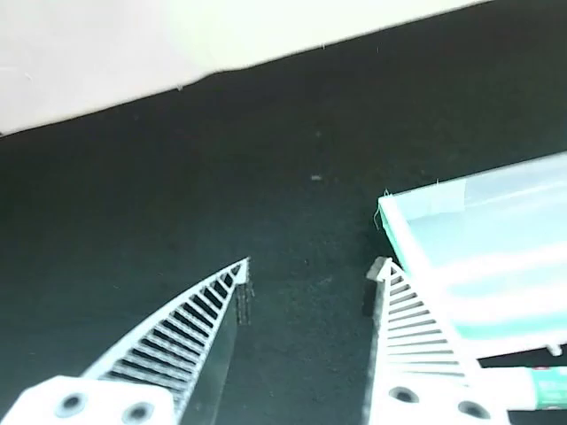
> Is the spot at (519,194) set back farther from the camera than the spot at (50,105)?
No.
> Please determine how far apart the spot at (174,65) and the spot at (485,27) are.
Roughly 14.6 inches.
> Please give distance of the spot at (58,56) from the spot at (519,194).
Roughly 21.0 inches.
